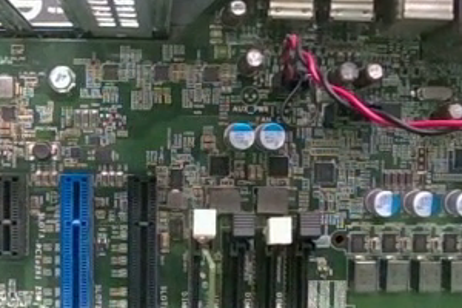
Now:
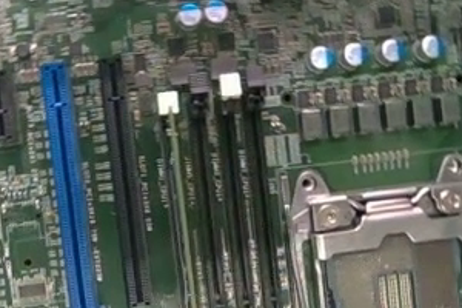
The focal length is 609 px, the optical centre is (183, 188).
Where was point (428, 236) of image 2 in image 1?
out of view
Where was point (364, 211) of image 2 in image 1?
out of view
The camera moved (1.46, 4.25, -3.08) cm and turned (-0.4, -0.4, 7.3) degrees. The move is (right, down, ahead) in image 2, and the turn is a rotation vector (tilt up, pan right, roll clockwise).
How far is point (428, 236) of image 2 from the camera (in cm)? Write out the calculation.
Same point in image 1: out of view, so can't triangulate
Depth ≈ 22.3 cm
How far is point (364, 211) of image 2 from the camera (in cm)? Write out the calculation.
Same point in image 1: out of view, so can't triangulate
Depth ≈ 22.5 cm
